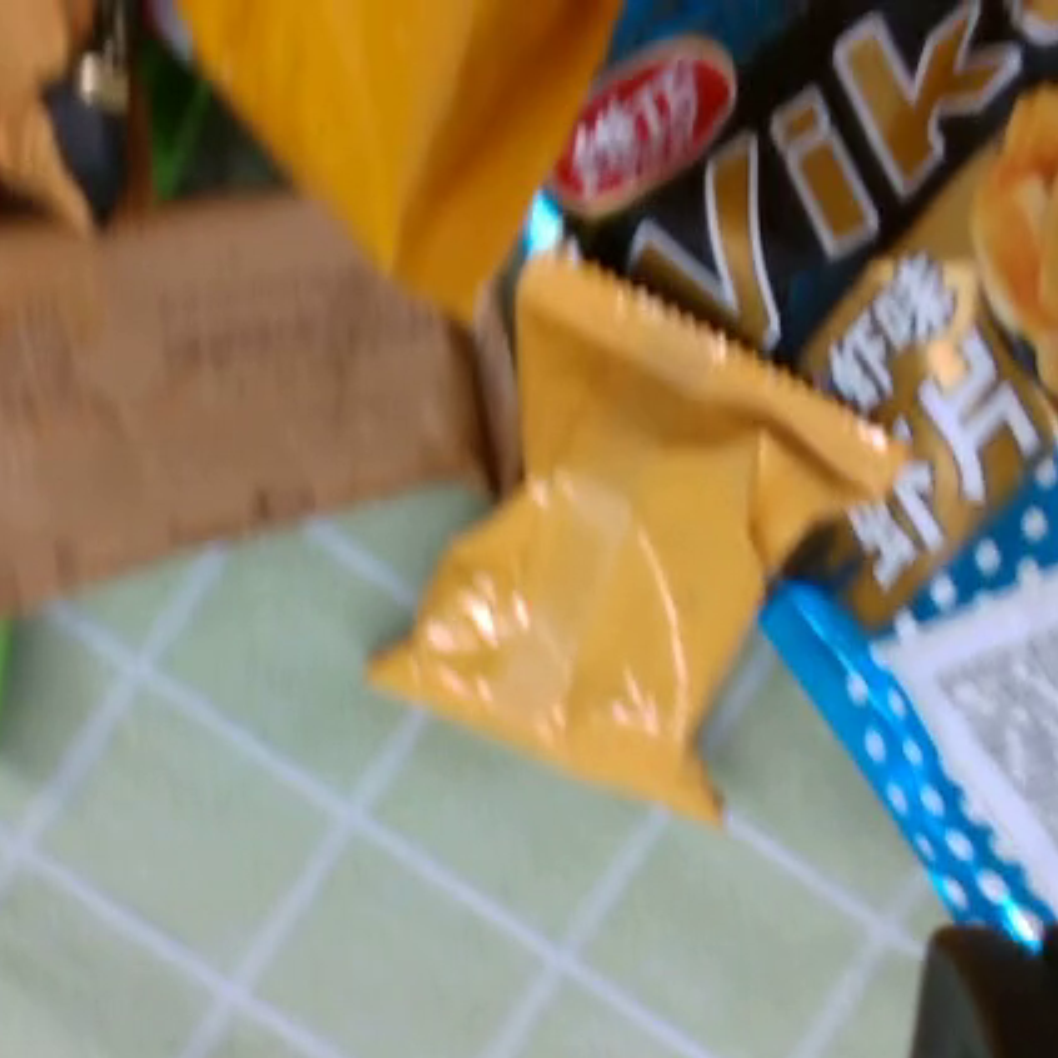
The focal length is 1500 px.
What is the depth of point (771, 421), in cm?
26.0
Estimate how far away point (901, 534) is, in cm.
26.3
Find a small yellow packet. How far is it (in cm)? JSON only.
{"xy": [634, 586], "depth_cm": 26.3}
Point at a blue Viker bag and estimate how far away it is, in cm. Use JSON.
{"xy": [809, 151], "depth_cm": 26.4}
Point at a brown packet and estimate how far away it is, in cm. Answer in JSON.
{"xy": [81, 401], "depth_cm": 24.0}
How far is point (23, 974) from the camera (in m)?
0.291
